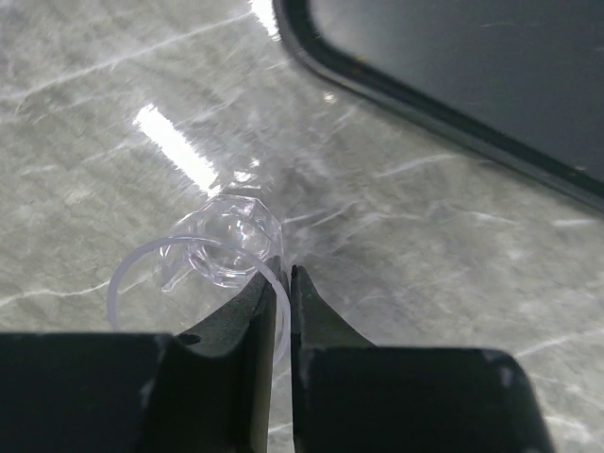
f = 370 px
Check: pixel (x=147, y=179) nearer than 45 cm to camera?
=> Yes.
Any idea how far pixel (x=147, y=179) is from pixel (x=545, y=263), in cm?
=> Around 22.5 cm.
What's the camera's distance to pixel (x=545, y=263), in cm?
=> Around 20.9 cm.
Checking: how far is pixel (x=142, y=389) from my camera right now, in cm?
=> Around 3.1 cm.
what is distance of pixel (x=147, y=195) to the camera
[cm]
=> Around 19.2 cm.
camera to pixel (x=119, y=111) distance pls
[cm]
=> Around 17.9 cm.
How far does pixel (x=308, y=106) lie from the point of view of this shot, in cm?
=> Around 17.9 cm.
